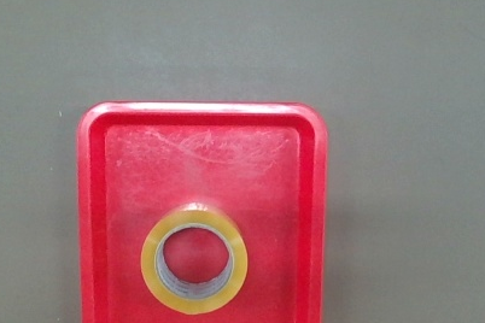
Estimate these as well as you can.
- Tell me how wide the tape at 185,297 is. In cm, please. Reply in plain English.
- Probably around 11.4 centimetres.
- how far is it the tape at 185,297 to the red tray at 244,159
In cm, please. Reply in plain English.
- Approximately 16.3 centimetres.
